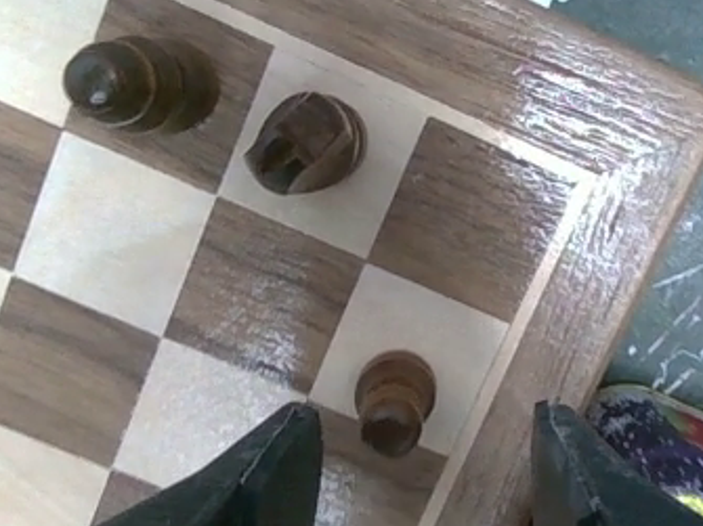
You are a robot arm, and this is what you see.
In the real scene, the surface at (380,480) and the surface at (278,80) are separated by 81 millimeters, point to point.
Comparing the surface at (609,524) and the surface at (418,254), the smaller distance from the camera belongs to the surface at (609,524).
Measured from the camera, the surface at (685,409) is 193 millimeters away.
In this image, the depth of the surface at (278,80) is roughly 173 millimeters.
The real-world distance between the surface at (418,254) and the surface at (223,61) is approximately 50 millimeters.
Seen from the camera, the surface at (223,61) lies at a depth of 173 millimeters.
